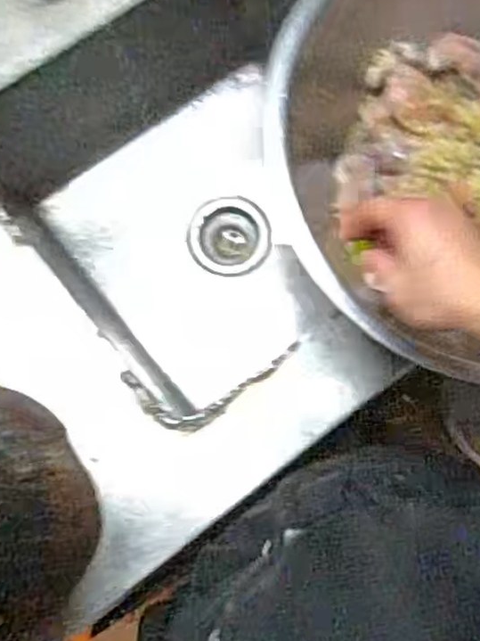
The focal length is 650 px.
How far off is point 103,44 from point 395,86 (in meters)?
0.36

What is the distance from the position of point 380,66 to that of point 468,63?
98mm

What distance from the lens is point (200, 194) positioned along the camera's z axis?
3.282 ft

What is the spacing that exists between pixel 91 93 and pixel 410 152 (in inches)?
16.29

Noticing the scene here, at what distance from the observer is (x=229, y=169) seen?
98.1 centimetres

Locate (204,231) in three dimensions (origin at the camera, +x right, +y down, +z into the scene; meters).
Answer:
(-0.045, -0.128, 1.018)

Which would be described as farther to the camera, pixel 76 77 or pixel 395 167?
pixel 76 77

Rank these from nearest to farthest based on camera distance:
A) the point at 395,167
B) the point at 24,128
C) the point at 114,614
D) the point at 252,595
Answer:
the point at 252,595 → the point at 114,614 → the point at 395,167 → the point at 24,128

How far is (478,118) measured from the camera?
0.68 metres

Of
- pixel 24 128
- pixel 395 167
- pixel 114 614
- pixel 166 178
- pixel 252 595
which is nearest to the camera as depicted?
pixel 252 595

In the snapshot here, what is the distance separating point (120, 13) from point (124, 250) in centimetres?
32.5

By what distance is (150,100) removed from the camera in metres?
0.90

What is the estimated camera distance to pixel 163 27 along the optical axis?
85.2cm

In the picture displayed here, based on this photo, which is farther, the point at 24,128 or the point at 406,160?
the point at 24,128

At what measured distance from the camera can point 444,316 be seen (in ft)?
1.32

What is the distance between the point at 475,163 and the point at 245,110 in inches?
15.79

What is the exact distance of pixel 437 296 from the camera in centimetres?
40.3

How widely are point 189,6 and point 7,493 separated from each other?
612mm

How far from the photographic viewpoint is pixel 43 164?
34.31 inches

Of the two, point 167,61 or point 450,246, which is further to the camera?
point 167,61

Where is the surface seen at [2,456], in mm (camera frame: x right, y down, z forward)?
(-184, 111, 552)

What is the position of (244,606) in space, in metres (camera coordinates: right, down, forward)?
(0.004, 0.170, 0.378)

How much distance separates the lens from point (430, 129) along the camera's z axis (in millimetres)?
666
